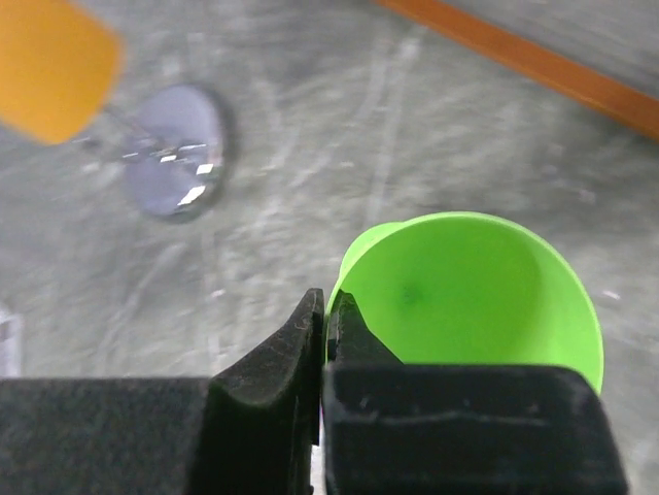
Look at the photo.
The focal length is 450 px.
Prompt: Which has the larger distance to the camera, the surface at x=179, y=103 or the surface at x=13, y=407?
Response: surface at x=179, y=103

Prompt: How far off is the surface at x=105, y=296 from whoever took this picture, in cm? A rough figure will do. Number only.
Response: 52

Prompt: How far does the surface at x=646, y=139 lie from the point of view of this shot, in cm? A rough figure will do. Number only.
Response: 28

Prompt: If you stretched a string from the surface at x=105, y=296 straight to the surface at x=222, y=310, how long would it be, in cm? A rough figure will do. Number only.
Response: 17

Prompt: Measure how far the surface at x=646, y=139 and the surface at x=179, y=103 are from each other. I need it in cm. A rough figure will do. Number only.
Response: 42

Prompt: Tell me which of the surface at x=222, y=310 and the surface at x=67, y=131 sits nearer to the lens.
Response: surface at x=67, y=131

